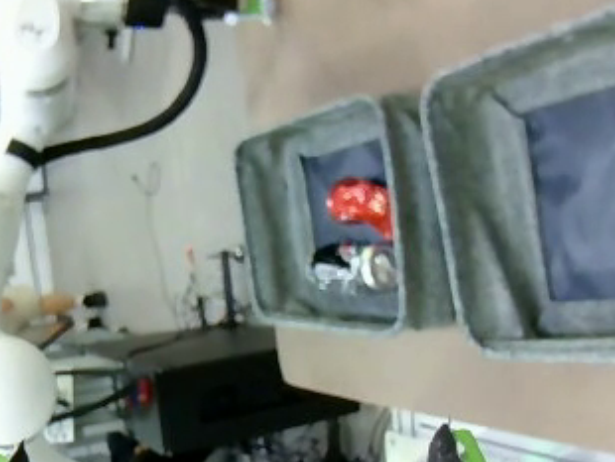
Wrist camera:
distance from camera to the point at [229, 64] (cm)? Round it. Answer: 295
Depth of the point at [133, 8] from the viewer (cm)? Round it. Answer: 82
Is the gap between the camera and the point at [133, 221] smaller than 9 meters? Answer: Yes
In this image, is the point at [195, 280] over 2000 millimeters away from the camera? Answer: Yes
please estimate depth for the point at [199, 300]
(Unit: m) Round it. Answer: 3.46
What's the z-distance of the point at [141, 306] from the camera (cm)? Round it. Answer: 423
